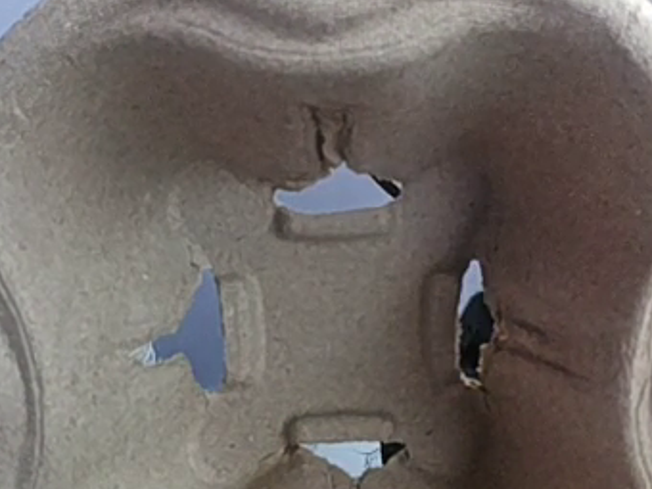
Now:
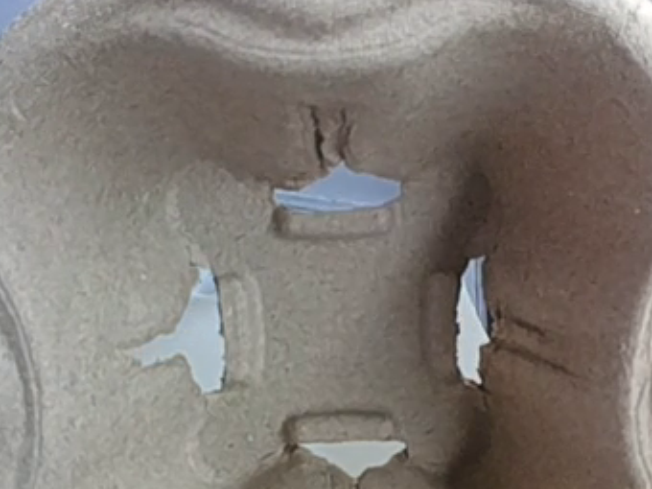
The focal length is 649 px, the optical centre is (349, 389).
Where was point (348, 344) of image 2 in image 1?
moved
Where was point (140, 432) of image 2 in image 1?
moved
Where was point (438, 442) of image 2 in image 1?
moved
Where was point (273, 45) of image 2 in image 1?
moved
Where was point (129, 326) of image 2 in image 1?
moved
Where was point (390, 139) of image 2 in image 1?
moved
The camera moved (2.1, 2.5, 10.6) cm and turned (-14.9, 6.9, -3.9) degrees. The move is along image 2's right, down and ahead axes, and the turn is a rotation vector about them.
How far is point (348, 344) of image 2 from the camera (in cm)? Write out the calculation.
Match in image 1: it moved, so can't triangulate
Depth by eye ≈ 10.8 cm
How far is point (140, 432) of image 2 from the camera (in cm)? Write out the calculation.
Match in image 1: it moved, so can't triangulate
Depth by eye ≈ 9.6 cm
